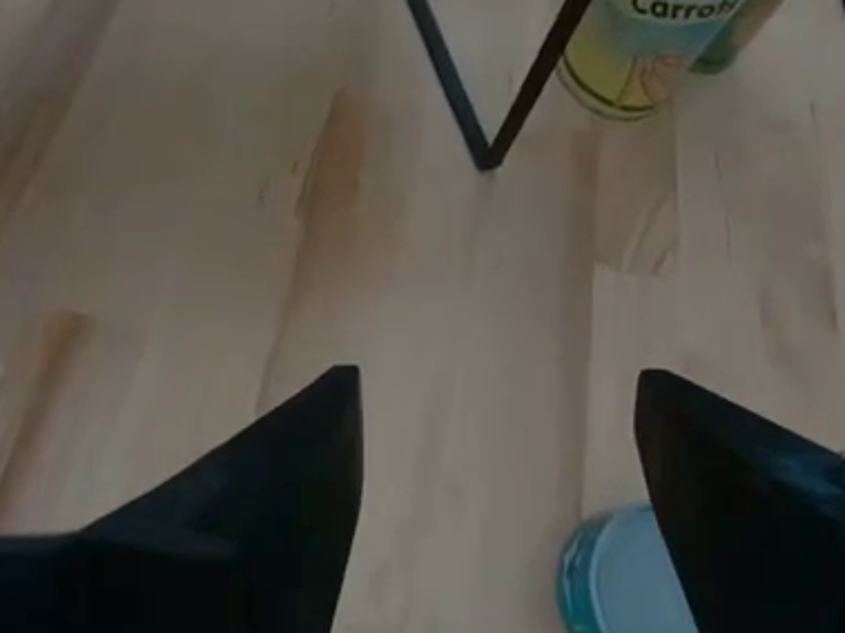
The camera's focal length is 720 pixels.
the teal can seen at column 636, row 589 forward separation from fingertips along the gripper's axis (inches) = 4
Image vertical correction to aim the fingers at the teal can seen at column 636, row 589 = down
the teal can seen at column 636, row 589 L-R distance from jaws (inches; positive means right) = 2
